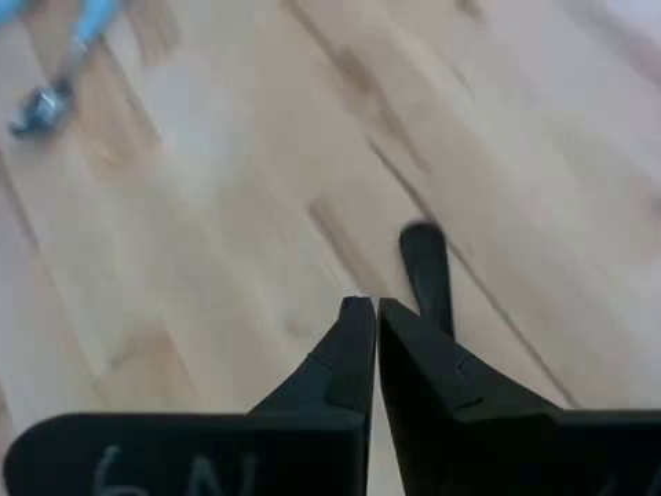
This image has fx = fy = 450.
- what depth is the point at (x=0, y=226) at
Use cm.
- 25.2 cm
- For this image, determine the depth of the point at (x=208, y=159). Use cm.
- 23.5 cm
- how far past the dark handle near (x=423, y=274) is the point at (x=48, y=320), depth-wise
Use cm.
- 3.4 cm
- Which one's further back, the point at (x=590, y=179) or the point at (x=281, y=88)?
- the point at (x=281, y=88)
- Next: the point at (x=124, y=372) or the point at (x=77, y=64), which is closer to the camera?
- the point at (x=124, y=372)
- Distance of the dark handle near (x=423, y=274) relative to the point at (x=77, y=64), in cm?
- 24.0 cm
